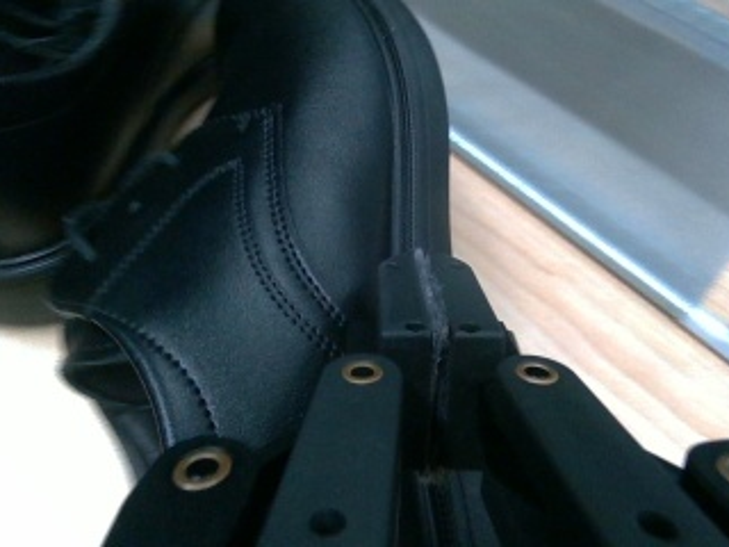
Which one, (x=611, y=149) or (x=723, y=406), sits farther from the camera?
(x=611, y=149)

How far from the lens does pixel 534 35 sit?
33.7cm

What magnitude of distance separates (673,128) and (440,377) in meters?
0.300

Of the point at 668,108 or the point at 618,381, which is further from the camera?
the point at 668,108

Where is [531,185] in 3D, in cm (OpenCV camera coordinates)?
(8.7, -4.5, 25.5)

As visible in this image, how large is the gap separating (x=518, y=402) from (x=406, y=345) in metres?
0.020

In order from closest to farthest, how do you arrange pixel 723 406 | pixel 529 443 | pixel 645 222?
pixel 529 443, pixel 723 406, pixel 645 222

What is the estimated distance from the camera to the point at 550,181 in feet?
0.867

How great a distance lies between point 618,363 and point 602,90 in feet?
0.622

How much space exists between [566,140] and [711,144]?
9.4 centimetres

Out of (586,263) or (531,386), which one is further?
(586,263)

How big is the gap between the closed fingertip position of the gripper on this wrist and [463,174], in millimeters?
168

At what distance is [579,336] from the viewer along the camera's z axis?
0.218m

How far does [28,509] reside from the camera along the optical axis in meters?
0.162

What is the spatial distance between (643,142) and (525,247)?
0.117 meters

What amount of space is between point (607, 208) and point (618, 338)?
0.075 meters

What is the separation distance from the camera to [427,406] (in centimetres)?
8.0

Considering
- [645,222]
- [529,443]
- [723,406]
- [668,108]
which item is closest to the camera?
[529,443]

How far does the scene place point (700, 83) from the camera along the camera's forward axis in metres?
0.326

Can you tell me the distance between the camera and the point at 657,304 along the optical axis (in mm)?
230

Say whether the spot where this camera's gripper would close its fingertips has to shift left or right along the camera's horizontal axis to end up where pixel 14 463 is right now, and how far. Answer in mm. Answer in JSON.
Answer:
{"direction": "left", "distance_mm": 129}

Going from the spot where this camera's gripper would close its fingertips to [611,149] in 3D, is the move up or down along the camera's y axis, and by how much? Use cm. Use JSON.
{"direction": "up", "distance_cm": 7.8}

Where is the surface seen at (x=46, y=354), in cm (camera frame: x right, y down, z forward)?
(-12.2, 3.1, 19.0)

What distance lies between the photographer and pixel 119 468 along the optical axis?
0.562ft

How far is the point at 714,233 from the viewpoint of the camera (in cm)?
25.6

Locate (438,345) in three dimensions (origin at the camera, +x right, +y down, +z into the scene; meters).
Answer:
(0.012, 0.011, 0.079)

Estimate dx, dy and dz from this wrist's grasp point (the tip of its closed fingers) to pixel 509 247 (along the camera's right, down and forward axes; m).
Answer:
(0.060, -0.019, 0.128)
